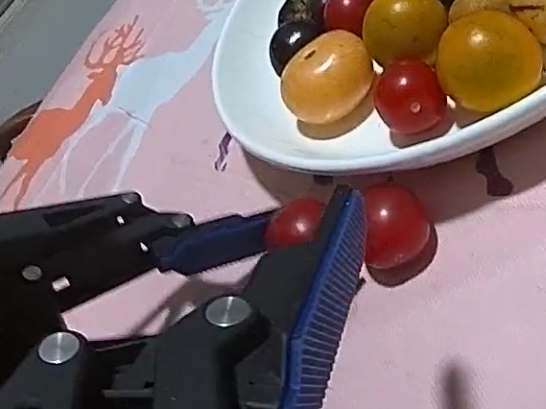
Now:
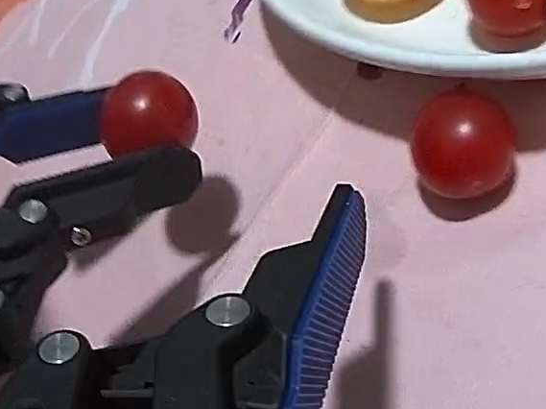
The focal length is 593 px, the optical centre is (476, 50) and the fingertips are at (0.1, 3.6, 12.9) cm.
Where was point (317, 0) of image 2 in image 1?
[276, 129]
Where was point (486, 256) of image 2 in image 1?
[417, 308]
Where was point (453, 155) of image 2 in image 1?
[378, 236]
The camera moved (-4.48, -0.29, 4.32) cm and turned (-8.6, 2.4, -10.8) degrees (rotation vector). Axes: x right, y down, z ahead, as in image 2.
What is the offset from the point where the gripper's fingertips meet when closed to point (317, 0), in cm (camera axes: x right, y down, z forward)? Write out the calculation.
Match in image 1: (276, 129)
Lens distortion: too large to triangulate
Estimated depth: about 21.1 cm
Right of the camera = (x - centre x) * depth / focal length = (317 - 476) * 21.1 / 593 = -5.7 cm
Down from the camera = (y - centre y) * depth / focal length = (0 - 50) * 21.1 / 593 = -1.8 cm
From the fingertips = (right, down, depth) - fingertips = (-5.7, -1.8, 21.1) - (0.1, 3.6, 12.9) = (-5.8, -5.4, 8.2) cm
Between the fingers? no
